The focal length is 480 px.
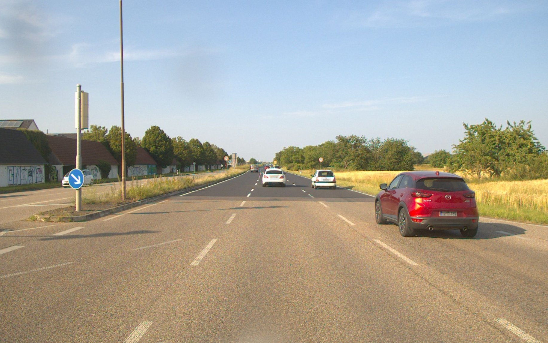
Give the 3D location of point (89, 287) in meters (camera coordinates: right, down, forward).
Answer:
(-2.40, 1.43, 6.32)

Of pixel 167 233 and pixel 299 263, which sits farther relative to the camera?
pixel 167 233

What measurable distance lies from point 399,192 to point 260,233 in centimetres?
359

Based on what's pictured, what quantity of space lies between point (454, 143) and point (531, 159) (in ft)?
19.1

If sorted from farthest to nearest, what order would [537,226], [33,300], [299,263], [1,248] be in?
1. [537,226]
2. [1,248]
3. [299,263]
4. [33,300]

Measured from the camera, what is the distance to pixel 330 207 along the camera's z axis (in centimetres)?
1968

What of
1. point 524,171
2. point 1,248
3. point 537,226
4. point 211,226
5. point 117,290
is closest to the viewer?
point 117,290

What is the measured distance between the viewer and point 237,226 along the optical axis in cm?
1309

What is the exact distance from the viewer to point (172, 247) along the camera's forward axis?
940cm

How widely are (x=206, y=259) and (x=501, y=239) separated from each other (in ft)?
23.0

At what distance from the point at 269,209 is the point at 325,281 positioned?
1200 centimetres

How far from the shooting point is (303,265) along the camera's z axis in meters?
7.83

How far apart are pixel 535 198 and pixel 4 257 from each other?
18233 mm

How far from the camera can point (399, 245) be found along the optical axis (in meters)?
10.1

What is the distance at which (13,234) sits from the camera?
1126cm

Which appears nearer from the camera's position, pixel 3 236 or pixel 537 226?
pixel 3 236

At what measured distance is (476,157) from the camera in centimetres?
3807

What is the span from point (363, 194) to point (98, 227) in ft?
62.6

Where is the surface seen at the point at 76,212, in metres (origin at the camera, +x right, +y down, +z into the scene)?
(-6.00, 1.18, 14.74)

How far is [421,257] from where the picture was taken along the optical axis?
8.70 m

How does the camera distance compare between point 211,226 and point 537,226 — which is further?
point 537,226

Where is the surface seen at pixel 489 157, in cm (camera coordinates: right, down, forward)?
(1807, -111, 4042)

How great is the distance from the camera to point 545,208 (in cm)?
1776
